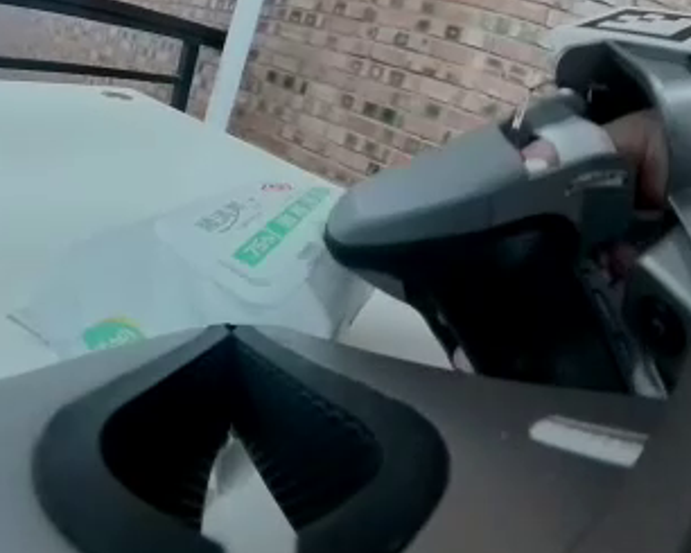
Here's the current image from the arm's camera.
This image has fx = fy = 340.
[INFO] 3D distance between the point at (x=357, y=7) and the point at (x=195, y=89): 31.5 inches
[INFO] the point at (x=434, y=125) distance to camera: 39.5 inches
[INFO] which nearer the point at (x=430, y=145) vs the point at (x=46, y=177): the point at (x=46, y=177)
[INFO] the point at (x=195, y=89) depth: 48.8 inches
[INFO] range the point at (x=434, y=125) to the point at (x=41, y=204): 41.1 inches
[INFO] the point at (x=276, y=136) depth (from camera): 47.1 inches
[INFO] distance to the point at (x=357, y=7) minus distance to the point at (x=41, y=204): 28.8 inches
